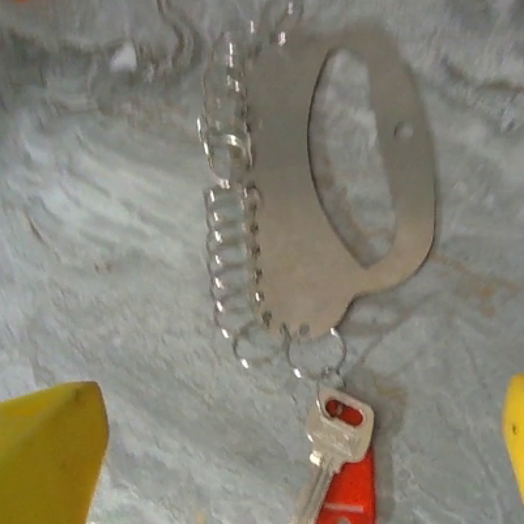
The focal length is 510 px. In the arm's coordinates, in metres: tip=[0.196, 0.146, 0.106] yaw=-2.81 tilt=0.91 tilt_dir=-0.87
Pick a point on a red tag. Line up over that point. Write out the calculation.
Red tag: pixel (348, 495)
Spot straight below the gripper: (424, 409)
Gap right in the image ≈ -0.028 m
Gap up in the image ≈ -0.027 m
Image right, in the arm's axes = (cos(yaw), sin(yaw)) = (cos(-2.81), sin(-2.81)) = (-0.946, -0.326)
Image up, in the arm's axes = (-sin(yaw), cos(yaw)) = (0.326, -0.946)
Move = gap right × image right + gap up × image up = -0.028 × (-0.946, -0.326) + (-0.027) × (0.326, -0.946) = (0.018, 0.035) m
New position = tip + move = (0.196, 0.146) + (0.018, 0.035) = (0.214, 0.181) m
Length of the move = √(0.018² + 0.035²) = 0.039 m
Lined up to begin with (within 0.02 m)? 0.039 ≥ 0.02, so no
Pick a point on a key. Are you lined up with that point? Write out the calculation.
Key: pixel (328, 439)
Spot straight below the gripper: (424, 409)
Gap right in the image ≈ -0.035 m
Gap up in the image ≈ -0.009 m
Image right, in the arm's axes = (cos(yaw), sin(yaw)) = (cos(-2.81), sin(-2.81)) = (-0.946, -0.326)
Image up, in the arm's axes = (-sin(yaw), cos(yaw)) = (0.326, -0.946)
Move = gap right × image right + gap up × image up = -0.035 × (-0.946, -0.326) + (-0.009) × (0.326, -0.946) = (0.030, 0.020) m
New position = tip + move = (0.196, 0.146) + (0.030, 0.020) = (0.226, 0.166) m
Length of the move = √(0.030² + 0.020²) = 0.036 m
Lined up (within 0.02 m)? 0.036 ≥ 0.02, so no
